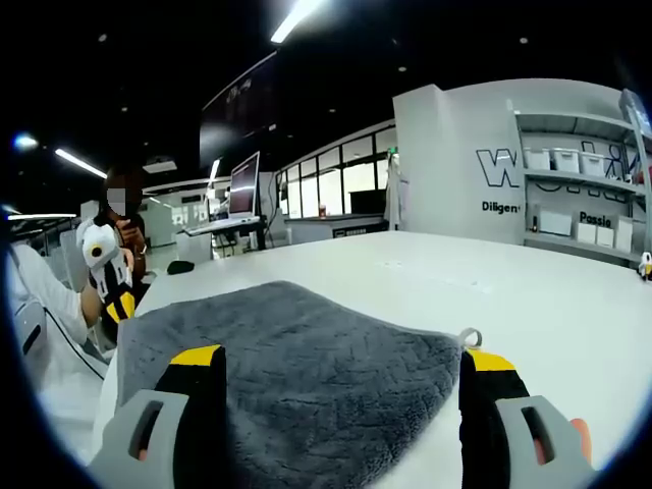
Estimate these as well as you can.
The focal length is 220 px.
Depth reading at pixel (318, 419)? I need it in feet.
~0.4 ft

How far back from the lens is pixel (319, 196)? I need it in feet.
~17.6 ft

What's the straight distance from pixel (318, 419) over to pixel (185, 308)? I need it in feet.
~1.0 ft

